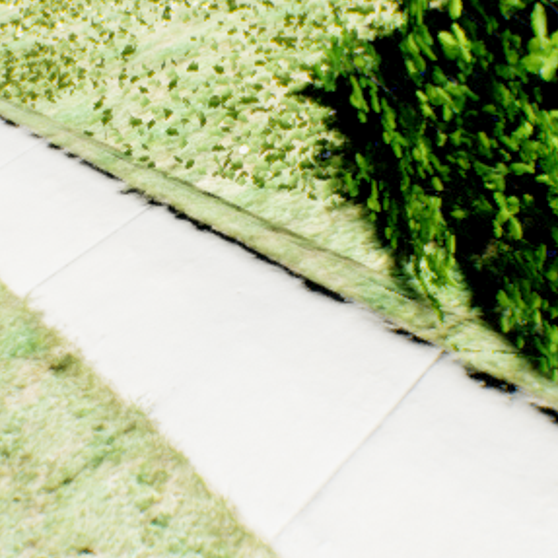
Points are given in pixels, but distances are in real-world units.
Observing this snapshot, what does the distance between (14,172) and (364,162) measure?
11.1 ft

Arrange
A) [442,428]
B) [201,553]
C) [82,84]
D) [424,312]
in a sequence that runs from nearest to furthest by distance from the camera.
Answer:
[201,553] < [442,428] < [424,312] < [82,84]

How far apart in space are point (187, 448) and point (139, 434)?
260 mm

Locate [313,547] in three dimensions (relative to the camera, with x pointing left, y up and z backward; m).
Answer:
(-0.11, -1.00, -2.55)

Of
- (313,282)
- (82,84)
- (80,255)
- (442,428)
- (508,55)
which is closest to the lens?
(508,55)

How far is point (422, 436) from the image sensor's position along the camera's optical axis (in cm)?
282

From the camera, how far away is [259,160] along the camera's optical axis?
4.58m

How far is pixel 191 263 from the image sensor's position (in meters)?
3.81

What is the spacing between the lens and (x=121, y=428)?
302 cm

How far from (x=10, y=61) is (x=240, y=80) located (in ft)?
11.7

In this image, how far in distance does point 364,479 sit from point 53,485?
4.55 ft

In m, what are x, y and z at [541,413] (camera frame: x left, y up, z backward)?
(-1.02, -0.52, -2.82)

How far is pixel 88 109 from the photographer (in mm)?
5865

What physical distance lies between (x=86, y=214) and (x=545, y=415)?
3081 mm

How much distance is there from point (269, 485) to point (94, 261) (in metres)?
1.96

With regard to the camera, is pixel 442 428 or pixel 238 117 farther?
pixel 238 117

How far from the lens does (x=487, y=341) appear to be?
3.10 m

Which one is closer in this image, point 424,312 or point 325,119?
point 424,312

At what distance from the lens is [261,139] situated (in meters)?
4.85

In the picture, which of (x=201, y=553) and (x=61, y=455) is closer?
(x=201, y=553)

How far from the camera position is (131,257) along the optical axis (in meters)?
3.95

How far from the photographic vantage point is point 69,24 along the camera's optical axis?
310 inches

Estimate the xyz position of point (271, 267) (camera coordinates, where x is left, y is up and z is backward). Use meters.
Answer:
(0.07, 0.08, -3.68)
